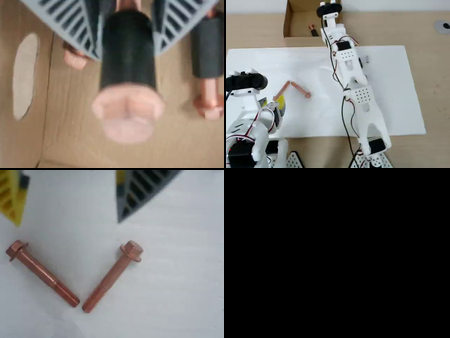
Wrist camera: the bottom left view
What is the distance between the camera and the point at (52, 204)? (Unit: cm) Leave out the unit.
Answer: 20.8
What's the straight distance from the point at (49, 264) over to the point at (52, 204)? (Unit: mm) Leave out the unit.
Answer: 79
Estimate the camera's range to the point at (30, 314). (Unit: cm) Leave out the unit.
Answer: 20.9
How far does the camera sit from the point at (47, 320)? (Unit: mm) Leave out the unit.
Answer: 209
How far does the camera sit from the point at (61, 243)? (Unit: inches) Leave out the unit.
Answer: 8.4
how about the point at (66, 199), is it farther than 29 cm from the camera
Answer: no
